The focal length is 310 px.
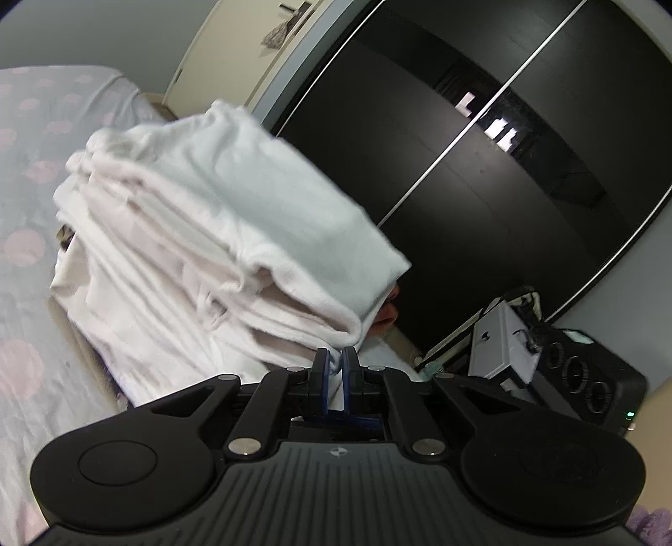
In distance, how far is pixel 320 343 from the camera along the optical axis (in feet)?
0.63

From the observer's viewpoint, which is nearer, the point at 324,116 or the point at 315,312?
the point at 315,312

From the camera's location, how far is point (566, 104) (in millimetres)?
924

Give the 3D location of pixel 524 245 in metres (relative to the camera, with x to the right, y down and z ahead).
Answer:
(0.850, -0.151, 1.235)

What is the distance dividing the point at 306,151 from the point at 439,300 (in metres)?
1.02

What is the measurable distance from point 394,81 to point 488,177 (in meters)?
0.62

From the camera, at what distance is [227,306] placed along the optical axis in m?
0.19

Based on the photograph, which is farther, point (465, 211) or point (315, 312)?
point (465, 211)

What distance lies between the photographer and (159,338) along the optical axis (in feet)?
0.68

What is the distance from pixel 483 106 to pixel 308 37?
92.4 centimetres

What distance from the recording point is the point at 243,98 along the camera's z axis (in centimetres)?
148.7

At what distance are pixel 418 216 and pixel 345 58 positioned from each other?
34.89 inches

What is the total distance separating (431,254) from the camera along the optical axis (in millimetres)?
1430

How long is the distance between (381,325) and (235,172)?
399mm

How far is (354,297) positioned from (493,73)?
53.49 inches

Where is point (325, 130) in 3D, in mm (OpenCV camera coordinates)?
(-64, -746, 1447)

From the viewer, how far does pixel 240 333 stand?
0.19m

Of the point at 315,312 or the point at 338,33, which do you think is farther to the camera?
the point at 338,33

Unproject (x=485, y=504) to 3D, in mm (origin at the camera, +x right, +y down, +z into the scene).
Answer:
(26, 40, 40)

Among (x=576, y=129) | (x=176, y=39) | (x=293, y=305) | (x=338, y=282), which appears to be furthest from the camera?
(x=176, y=39)

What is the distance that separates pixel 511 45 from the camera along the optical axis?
0.93 metres

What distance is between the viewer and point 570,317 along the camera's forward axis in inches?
47.74

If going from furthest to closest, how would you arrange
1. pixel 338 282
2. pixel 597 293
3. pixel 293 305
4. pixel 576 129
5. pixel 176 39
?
1. pixel 176 39
2. pixel 597 293
3. pixel 576 129
4. pixel 338 282
5. pixel 293 305
